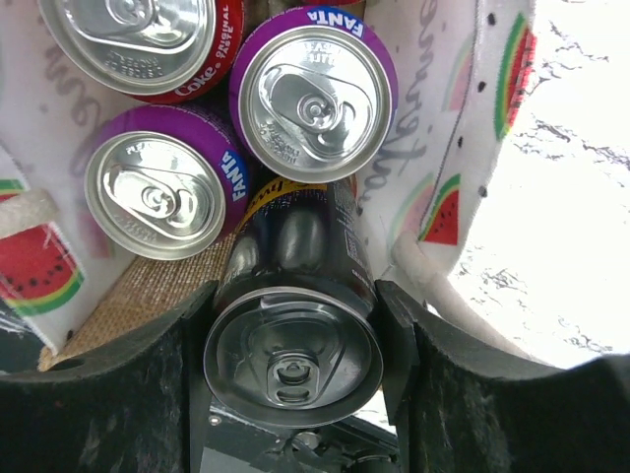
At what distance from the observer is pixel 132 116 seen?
0.144 metres

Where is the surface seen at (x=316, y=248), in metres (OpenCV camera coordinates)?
(0.000, 0.003, 0.123)

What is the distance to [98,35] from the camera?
120 millimetres

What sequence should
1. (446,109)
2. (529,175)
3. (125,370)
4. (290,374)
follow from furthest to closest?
1. (529,175)
2. (446,109)
3. (290,374)
4. (125,370)

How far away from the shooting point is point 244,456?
418 millimetres

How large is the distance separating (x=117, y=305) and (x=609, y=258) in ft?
1.172

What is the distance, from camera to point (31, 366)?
0.340 meters

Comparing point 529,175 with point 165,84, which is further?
point 529,175

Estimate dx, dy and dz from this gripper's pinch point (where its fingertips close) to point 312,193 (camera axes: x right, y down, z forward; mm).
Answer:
(5, -36, 5)

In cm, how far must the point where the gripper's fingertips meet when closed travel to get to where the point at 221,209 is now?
4.2

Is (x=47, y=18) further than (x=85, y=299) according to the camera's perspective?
No

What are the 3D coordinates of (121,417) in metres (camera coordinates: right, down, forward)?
(-0.032, 0.029, 0.063)

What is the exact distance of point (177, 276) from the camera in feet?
0.536

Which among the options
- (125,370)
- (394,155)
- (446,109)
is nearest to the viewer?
(125,370)

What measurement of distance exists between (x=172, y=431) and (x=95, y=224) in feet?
0.345

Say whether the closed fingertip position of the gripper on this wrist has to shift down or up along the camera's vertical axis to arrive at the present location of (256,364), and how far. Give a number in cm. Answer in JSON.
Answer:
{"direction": "down", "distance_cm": 1.8}

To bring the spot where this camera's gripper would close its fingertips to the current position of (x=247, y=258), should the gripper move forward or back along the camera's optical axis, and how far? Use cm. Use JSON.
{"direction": "back", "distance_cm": 2.6}

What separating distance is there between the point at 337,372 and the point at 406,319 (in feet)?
0.097

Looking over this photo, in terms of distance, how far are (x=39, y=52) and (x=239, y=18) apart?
0.076m

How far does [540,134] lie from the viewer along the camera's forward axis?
261mm

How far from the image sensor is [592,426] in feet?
0.123

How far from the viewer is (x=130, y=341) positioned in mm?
88

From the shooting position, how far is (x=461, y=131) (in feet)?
0.424

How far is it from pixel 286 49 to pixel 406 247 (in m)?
0.081

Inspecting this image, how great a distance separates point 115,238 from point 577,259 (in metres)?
0.334

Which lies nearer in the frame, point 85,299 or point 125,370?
point 125,370

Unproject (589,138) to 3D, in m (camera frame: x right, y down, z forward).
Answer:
(0.187, -0.069, 0.264)
